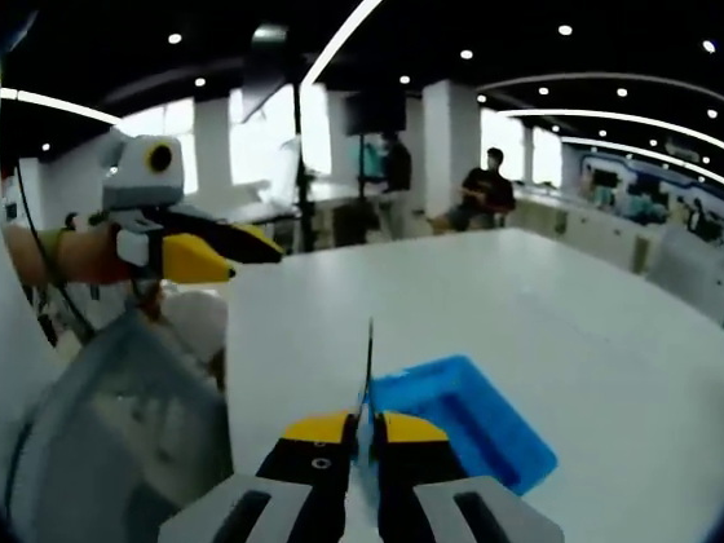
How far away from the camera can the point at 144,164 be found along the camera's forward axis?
0.506 feet

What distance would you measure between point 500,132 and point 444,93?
5.697 feet

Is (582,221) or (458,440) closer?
(458,440)

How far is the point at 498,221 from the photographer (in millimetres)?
2392

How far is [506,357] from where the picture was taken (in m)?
0.346

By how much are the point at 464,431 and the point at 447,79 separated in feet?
14.509

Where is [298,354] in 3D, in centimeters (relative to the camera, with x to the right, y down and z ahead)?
(-9.2, 12.0, 37.4)

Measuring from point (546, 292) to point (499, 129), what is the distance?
17.022 ft

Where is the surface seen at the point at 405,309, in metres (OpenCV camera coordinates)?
(0.079, 0.069, 0.490)

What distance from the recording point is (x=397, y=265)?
694 mm

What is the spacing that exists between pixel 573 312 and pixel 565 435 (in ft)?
1.088

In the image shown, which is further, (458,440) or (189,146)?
(189,146)

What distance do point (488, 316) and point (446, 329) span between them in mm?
97

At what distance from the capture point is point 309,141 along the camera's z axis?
12.591 ft

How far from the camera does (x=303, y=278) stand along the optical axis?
633mm

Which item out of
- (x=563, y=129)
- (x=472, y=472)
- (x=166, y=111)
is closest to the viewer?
(x=472, y=472)

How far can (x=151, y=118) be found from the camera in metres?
2.810

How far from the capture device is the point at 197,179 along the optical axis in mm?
3442

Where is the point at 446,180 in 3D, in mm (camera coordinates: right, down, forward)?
(1285, -1392, 3865)

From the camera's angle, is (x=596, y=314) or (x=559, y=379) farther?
(x=596, y=314)

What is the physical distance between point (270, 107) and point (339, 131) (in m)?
1.158

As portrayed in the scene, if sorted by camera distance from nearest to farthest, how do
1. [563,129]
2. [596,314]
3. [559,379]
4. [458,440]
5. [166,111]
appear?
[458,440] → [559,379] → [596,314] → [166,111] → [563,129]

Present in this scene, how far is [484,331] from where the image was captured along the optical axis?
41.1 centimetres
